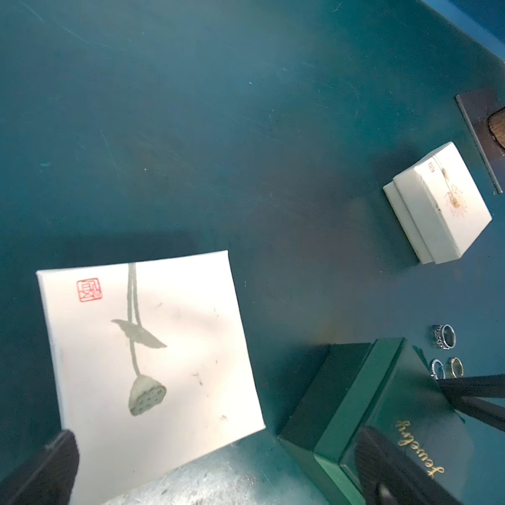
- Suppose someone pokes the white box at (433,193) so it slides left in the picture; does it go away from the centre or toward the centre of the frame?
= toward the centre
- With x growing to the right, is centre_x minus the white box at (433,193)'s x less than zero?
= yes
